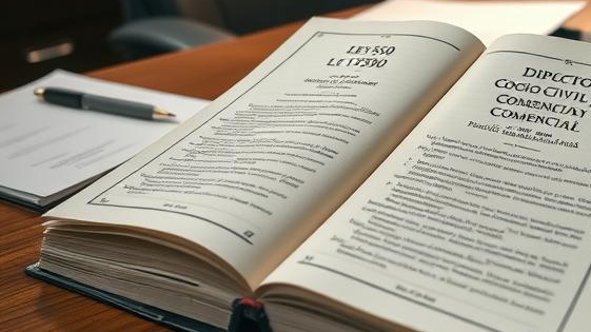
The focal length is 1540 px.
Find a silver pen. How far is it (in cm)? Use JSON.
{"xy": [101, 103], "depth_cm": 104.5}
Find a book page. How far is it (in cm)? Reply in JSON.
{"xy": [511, 202], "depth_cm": 76.5}
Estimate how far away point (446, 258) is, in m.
0.739
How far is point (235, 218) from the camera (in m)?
0.765
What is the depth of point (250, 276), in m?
0.745
